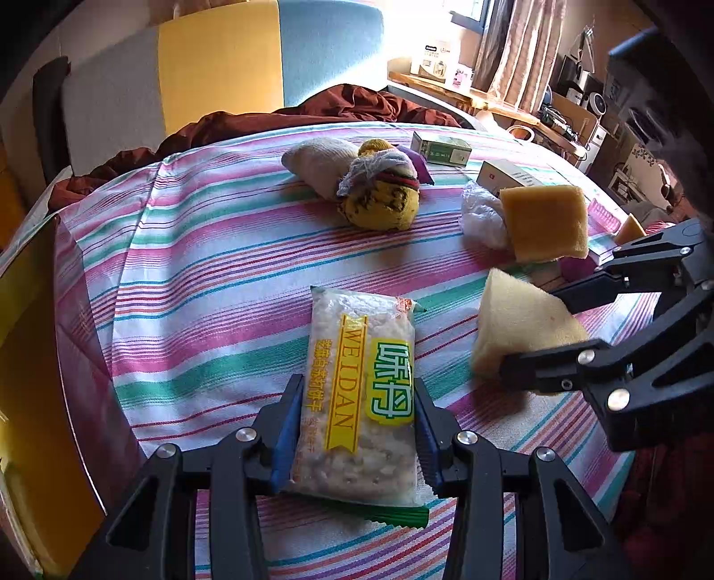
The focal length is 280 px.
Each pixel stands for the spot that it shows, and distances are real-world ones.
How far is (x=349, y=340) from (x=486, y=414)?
0.08 meters

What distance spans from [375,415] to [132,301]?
172 mm

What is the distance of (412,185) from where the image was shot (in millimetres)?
166

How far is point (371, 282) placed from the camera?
0.552 feet

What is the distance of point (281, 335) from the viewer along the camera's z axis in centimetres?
14.0

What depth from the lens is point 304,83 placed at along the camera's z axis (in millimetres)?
637

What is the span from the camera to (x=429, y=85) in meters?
0.77

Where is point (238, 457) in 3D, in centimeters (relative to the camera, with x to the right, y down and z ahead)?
(-3.3, 4.1, 6.5)

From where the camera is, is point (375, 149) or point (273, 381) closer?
point (273, 381)

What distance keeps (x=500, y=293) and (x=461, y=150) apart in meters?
0.26

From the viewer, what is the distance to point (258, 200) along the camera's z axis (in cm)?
21.0

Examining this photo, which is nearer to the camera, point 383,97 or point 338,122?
point 338,122

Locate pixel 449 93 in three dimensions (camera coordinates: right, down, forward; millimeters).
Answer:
(341, -792, 716)

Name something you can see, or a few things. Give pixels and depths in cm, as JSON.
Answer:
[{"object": "cracker pack", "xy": [357, 393], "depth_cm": 10.3}, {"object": "striped table", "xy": [201, 268], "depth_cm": 16.3}]

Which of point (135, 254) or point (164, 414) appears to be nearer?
point (164, 414)

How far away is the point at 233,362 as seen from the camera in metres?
0.13

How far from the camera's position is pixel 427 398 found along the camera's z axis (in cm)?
9.9

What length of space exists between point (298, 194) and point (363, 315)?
0.493 ft
